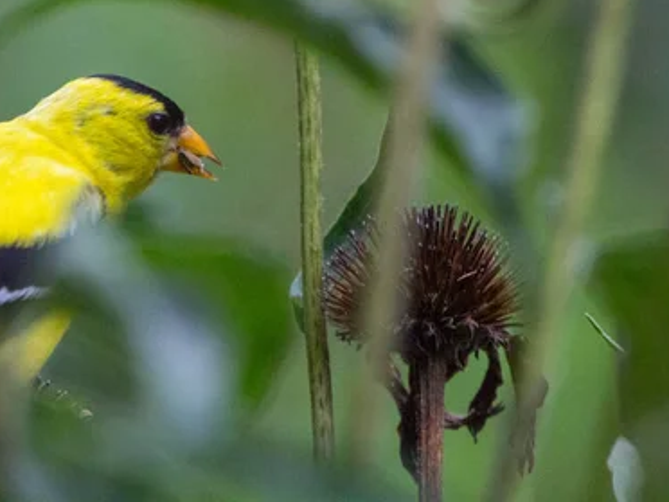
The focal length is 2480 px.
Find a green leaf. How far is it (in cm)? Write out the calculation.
Location: (338, 36)
Endpoints: (26, 4), (522, 117)
Apparent size = √((522 - 26)² + (117 - 4)²) = 509 px
True size ≈ 8.1 cm
Distance from the camera = focal length × true size / apparent size = 2480 × 8.1 / 509 = 39.5 cm
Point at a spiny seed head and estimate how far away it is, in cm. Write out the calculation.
Location: (430, 286)
Endpoints: (324, 274), (517, 295)
Apparent size = √((517 - 324)² + (295 - 274)²) = 194 px
True size ≈ 4.1 cm
Distance from the camera = focal length × true size / apparent size = 2480 × 4.1 / 194 = 52.4 cm
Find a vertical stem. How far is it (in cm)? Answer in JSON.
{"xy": [306, 139], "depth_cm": 43.6}
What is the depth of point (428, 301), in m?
0.51
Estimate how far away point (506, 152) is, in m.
0.39
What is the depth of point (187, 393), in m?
0.39
